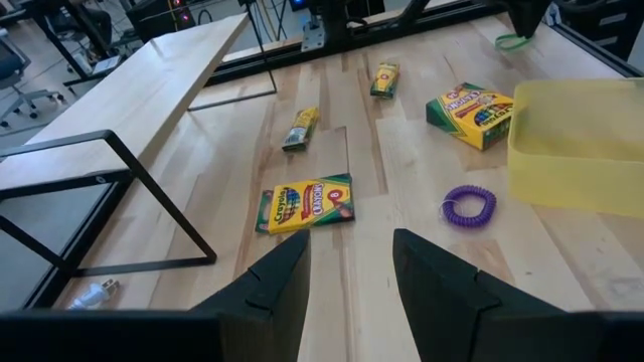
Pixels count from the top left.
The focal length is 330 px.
lateral correction for the yellow bin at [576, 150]: Right
TCP approach offset of the yellow bin: 24.7 centimeters
